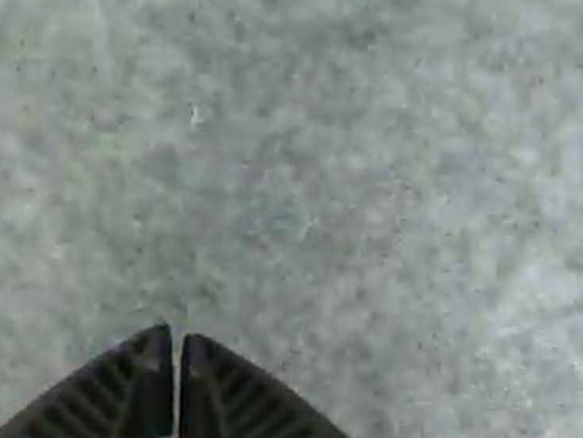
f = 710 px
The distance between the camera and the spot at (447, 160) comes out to 144 mm.
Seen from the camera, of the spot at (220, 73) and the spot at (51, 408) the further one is the spot at (220, 73).
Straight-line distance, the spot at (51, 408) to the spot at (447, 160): 88 mm.
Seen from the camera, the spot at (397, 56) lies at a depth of 146 mm.
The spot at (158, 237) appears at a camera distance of 134 mm.
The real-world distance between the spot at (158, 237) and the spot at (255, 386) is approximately 39 mm.
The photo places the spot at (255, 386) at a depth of 110 mm.
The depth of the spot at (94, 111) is 135 mm.
